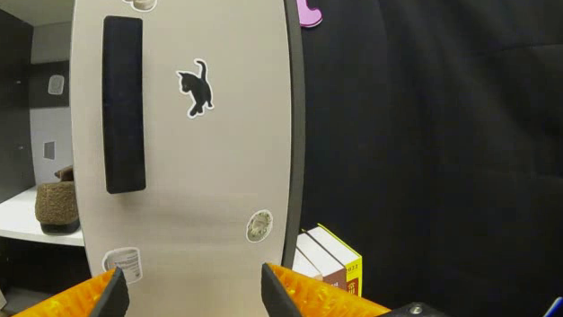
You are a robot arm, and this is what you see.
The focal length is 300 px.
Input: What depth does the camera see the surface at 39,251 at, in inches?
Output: 18.2
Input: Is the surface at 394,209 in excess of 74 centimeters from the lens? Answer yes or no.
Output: yes
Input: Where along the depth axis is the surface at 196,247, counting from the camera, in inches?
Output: 11.5
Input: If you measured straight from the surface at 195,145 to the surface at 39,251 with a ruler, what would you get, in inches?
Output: 22.4
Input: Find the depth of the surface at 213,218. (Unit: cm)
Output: 30.2
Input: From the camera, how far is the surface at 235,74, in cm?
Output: 29.5
